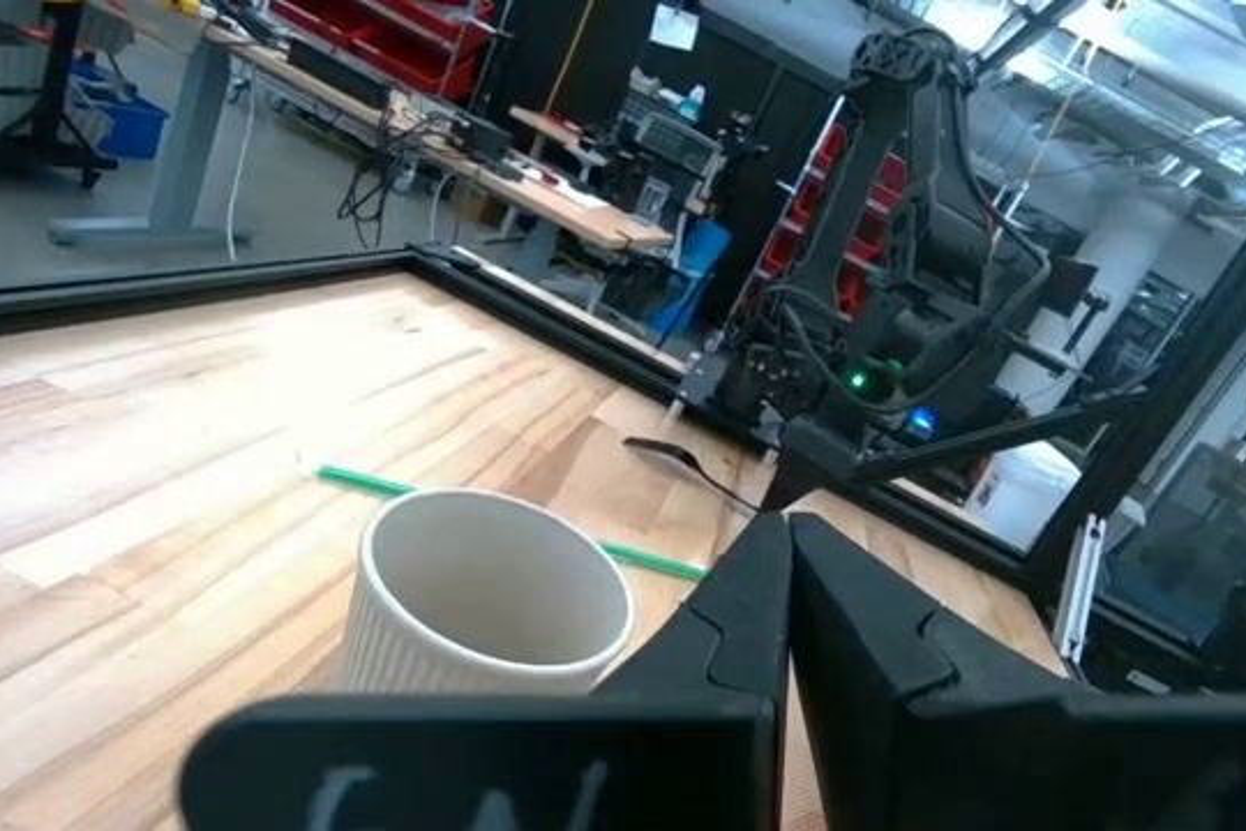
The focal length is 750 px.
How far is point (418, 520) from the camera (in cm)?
23.3
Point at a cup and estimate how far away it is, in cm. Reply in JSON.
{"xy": [492, 605], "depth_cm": 26.0}
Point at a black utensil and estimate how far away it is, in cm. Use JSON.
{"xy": [679, 453], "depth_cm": 66.2}
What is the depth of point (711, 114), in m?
4.02
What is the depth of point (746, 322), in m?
0.73
